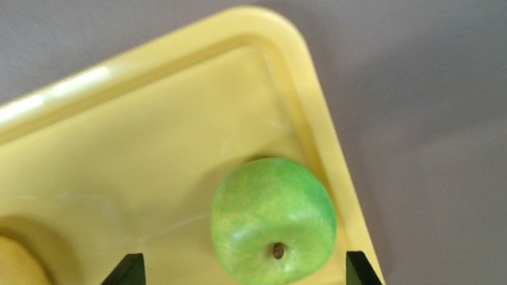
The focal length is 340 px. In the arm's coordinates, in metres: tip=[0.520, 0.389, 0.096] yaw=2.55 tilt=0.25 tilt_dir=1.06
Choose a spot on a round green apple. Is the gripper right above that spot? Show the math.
Round green apple: pixel (272, 212)
Spot straight below the gripper: (247, 223)
Gap right in the picture ≈ 0.014 m
Gap up in the picture ≈ 0.006 m
Picture right, in the arm's axes = (cos(yaw), sin(yaw)) = (cos(2.55), sin(2.55)) = (-0.830, 0.558)
Picture up, in the arm's axes = (-sin(yaw), cos(yaw)) = (-0.558, -0.830)
Move = gap right × picture right + gap up × picture up = 0.014 × (-0.830, 0.558) + 0.006 × (-0.558, -0.830) = (-0.015, 0.003) m
Goal = tip + move = (0.520, 0.389) + (-0.015, 0.003) = (0.505, 0.392) m
Length of the move = √((-0.015)² + 0.003²) = 0.015 m
Lined up (within 0.02 m)? 0.015 < 0.02, so yes
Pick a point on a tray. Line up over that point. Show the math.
Tray: pixel (106, 163)
Spot straight below the gripper: (247, 223)
Gap right in the picture ≈ -0.103 m
Gap up in the picture ≈ 0.008 m
Picture right, in the arm's axes = (cos(yaw), sin(yaw)) = (cos(2.55), sin(2.55)) = (-0.830, 0.558)
Picture up, in the arm's axes = (-sin(yaw), cos(yaw)) = (-0.558, -0.830)
Move = gap right × picture right + gap up × picture up = -0.103 × (-0.830, 0.558) + 0.008 × (-0.558, -0.830) = (0.081, -0.064) m
Goal = tip + move = (0.520, 0.389) + (0.081, -0.064) = (0.601, 0.325) m
Length of the move = √(0.081² + (-0.064)²) = 0.103 m
Lined up before moving (within 0.02 m)? 0.103 ≥ 0.02, so no
